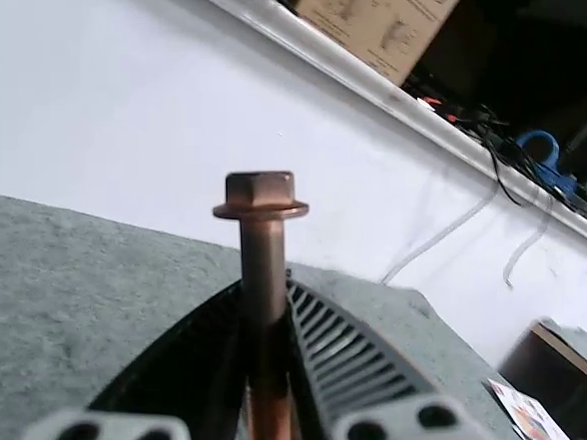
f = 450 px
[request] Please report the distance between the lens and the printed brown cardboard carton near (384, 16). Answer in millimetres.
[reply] 468 mm
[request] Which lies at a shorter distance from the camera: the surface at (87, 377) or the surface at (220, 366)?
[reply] the surface at (220, 366)
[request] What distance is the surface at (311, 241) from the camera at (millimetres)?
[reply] 624 mm
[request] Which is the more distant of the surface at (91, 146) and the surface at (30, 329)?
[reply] the surface at (91, 146)
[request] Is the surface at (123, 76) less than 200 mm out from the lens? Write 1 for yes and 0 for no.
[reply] 0
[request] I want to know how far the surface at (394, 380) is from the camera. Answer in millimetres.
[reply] 89 mm
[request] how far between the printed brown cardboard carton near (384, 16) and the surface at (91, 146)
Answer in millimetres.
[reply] 320 mm
